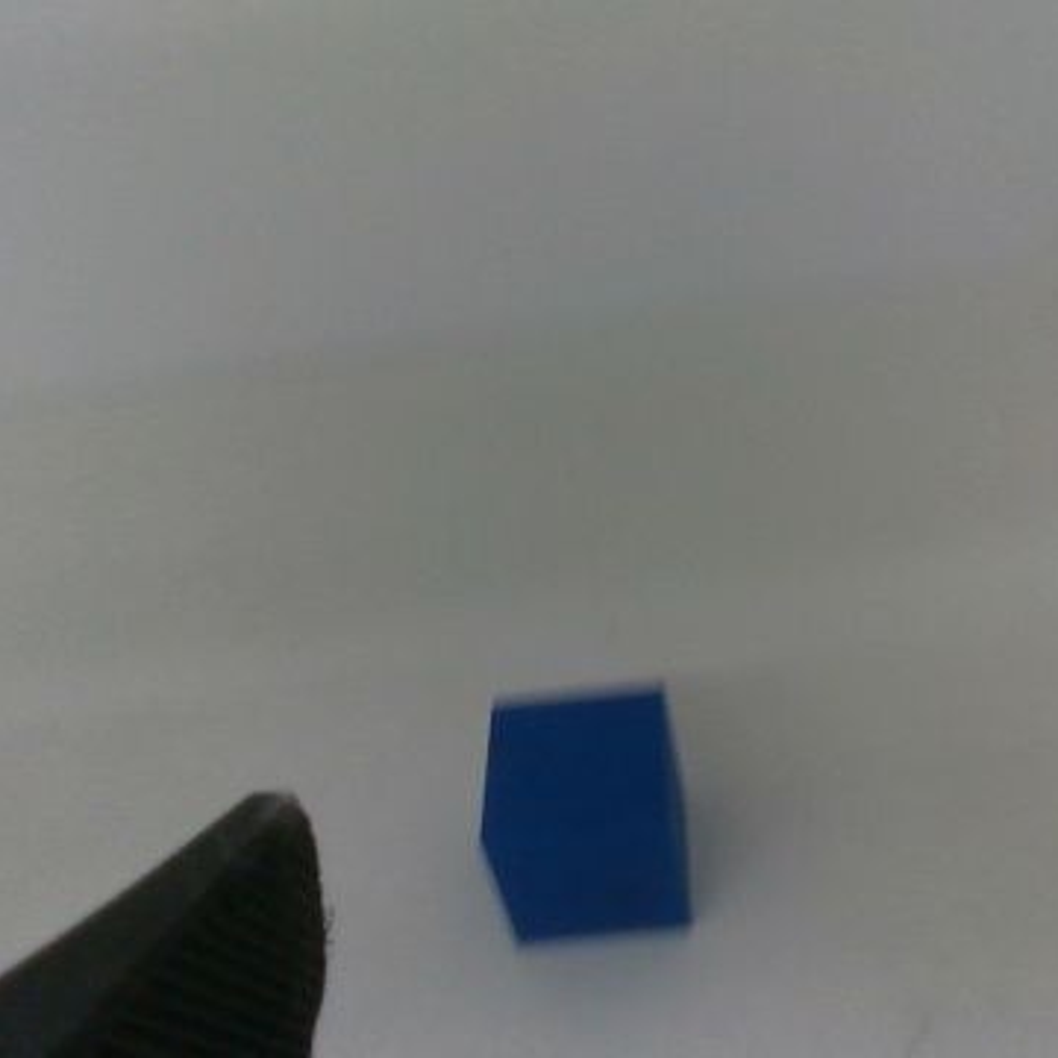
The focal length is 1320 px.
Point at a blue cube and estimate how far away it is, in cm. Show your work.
Pixel: (583, 797)
Edge pixels: (570, 694), (594, 931)
Size in the image = sqrt((594 - 570)^2 + (931 - 694)^2) = 238 px
Actual size ≈ 6.5 cm
Depth = focal length * actual size / size in the image = 1320 * 6.5 / 238 = 36.1 cm
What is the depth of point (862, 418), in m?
0.545
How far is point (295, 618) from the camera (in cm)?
49.3
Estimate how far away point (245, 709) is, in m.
0.461
